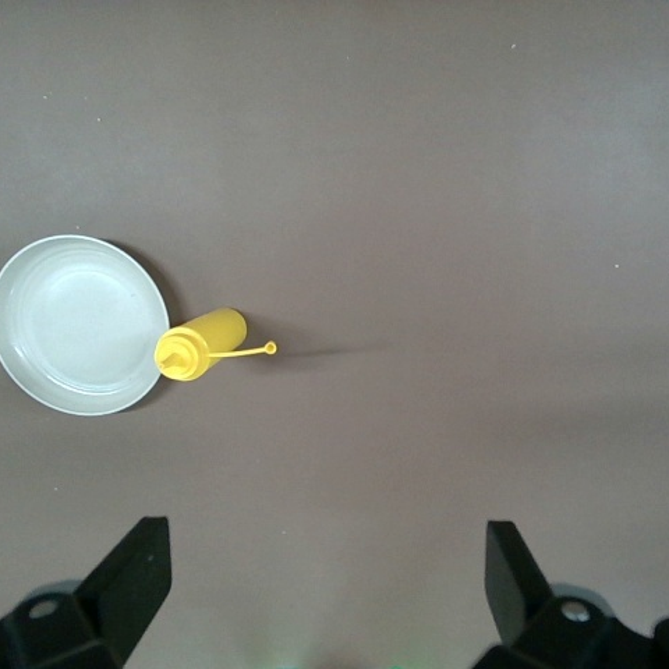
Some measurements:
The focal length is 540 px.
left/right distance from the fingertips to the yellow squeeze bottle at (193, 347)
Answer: Left: 0.133 m
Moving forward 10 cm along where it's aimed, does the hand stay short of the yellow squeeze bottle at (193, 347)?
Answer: Yes
